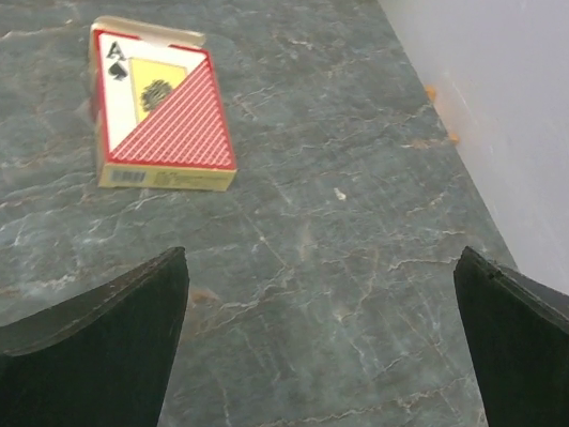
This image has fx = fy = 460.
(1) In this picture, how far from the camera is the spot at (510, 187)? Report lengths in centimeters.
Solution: 40.5 cm.
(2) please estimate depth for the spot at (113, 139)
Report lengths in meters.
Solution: 0.224 m.
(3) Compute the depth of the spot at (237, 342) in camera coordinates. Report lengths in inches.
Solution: 8.6 in.
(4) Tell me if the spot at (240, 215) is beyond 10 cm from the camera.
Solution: Yes.
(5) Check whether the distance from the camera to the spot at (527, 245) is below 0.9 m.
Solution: Yes.
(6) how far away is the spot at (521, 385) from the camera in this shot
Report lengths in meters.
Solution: 0.095 m.
